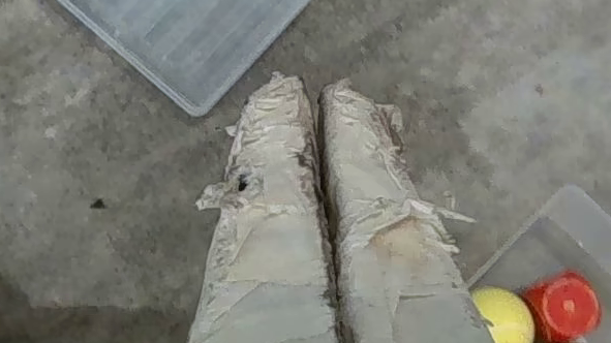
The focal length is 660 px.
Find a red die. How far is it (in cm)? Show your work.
Pixel: (558, 297)
Endpoints: (533, 320), (595, 294)
Span in the image = sqrt((595 - 533)**2 + (320 - 294)**2) = 67 px
Physical span ~ 5.7 cm
Depth = focal length * physical span / span in the image = 660 * 5.7 / 67 = 56.1 cm
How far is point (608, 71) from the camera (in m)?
0.637
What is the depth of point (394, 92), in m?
0.644
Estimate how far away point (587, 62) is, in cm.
64.0
